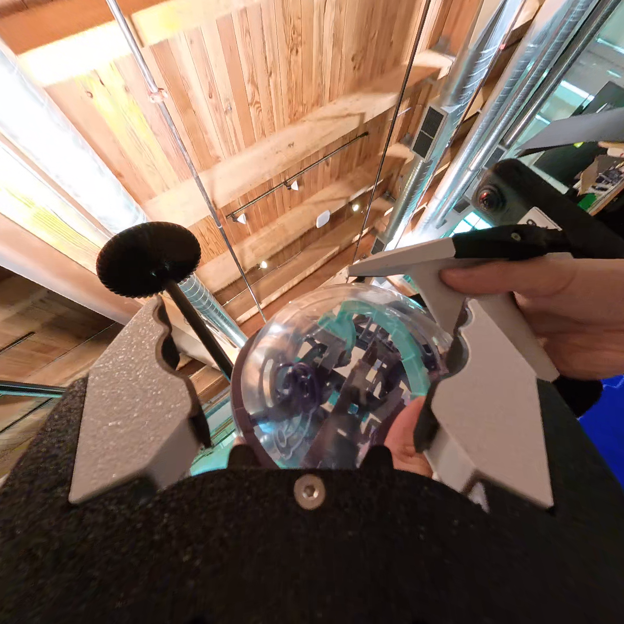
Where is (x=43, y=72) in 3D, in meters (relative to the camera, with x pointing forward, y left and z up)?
(1.304, 1.339, 1.192)

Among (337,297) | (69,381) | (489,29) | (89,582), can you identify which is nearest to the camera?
(89,582)

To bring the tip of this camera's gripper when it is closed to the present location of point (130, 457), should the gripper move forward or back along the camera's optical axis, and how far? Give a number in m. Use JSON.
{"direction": "back", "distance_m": 0.094}

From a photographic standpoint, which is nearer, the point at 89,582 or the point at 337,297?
the point at 89,582

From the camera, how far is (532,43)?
396.3 centimetres

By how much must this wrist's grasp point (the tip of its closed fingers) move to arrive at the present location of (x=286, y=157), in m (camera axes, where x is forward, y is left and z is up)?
(2.588, 0.267, 1.603)

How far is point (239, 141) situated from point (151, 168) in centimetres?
89.3

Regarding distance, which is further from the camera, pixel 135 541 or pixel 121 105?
pixel 121 105

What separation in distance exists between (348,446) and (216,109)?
298.3cm

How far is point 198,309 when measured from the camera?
304.1 cm

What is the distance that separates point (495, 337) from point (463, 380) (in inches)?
1.17

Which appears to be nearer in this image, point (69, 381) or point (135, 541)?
point (135, 541)

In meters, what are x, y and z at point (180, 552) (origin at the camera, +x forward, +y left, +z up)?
(0.043, 0.021, -0.039)

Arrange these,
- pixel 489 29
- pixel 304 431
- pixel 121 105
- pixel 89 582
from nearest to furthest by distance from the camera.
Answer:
pixel 89 582, pixel 304 431, pixel 121 105, pixel 489 29

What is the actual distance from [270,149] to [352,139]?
159.4 cm

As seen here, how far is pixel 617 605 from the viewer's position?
0.04m

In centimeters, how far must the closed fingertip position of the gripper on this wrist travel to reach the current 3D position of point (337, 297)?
2.6

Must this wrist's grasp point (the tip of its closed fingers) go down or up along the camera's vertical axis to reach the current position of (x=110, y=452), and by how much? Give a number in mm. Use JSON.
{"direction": "down", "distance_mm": 47}

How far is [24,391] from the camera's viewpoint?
2661mm

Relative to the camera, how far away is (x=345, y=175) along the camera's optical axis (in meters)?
4.29

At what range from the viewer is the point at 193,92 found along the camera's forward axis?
2.10 metres

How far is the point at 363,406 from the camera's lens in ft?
0.46

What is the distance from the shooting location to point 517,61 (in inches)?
164.59

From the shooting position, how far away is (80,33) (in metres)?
1.29

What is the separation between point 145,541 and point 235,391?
0.368ft

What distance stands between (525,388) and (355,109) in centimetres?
376.2

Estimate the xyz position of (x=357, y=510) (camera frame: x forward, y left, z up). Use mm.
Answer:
(47, -8, -36)
